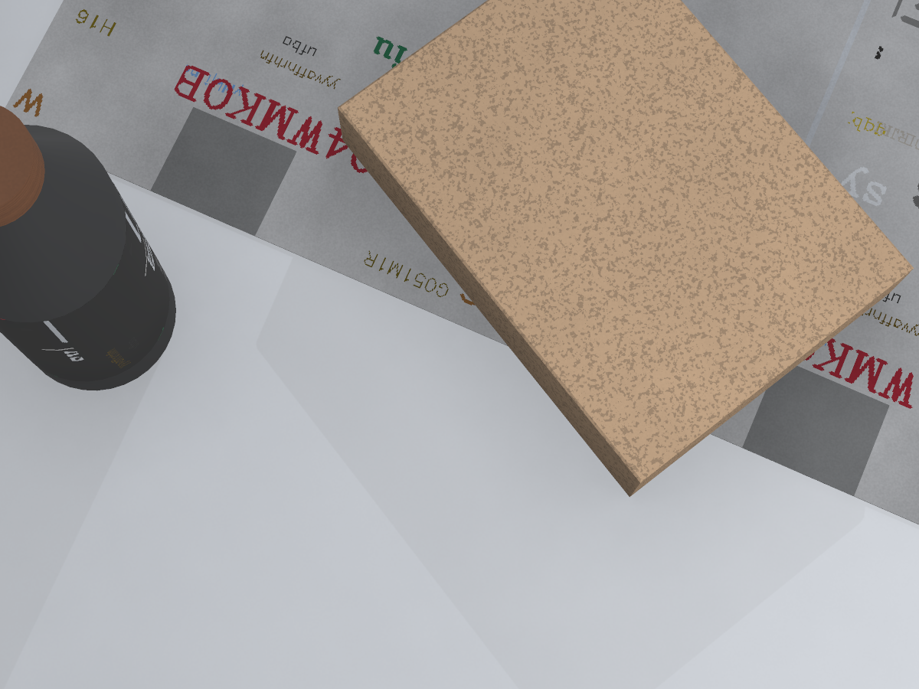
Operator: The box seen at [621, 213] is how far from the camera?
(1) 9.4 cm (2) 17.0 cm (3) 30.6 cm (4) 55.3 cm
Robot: (4) 55.3 cm
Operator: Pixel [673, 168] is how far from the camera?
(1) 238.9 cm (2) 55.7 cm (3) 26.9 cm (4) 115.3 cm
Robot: (2) 55.7 cm
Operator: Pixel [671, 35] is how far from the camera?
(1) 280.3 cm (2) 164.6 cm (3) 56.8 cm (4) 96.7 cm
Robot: (3) 56.8 cm
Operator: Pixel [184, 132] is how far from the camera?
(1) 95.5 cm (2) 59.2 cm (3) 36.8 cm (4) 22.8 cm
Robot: (2) 59.2 cm
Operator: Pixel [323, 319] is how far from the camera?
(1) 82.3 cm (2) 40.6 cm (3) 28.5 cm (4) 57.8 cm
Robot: (4) 57.8 cm
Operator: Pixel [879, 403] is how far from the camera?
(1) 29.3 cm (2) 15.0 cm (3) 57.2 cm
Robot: (3) 57.2 cm
